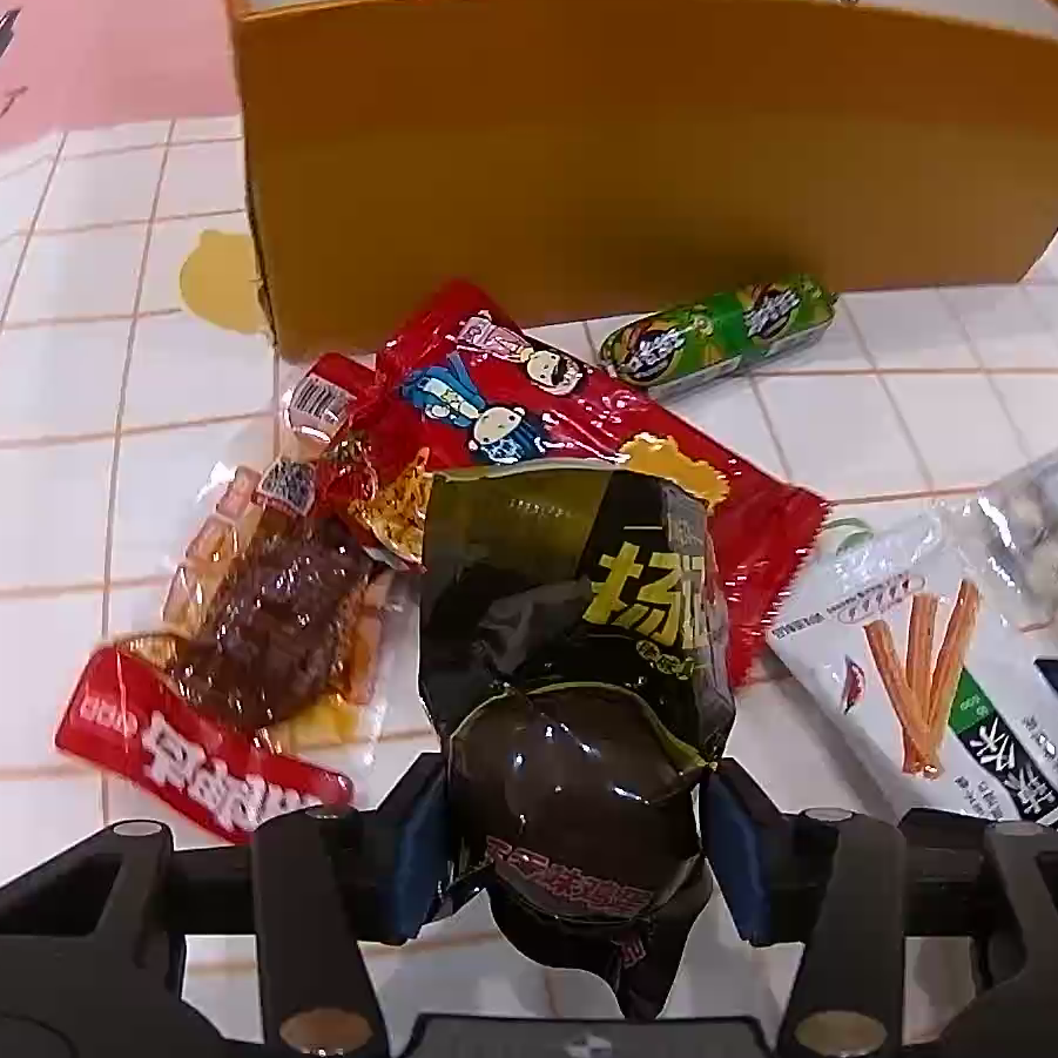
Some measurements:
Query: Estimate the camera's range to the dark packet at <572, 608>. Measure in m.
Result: 0.129 m
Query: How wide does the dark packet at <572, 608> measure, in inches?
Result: 1.8 in
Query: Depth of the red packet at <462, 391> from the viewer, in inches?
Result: 8.2 in
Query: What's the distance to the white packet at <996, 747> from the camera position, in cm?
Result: 18.5 cm
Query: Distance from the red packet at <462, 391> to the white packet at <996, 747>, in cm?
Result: 15.2 cm
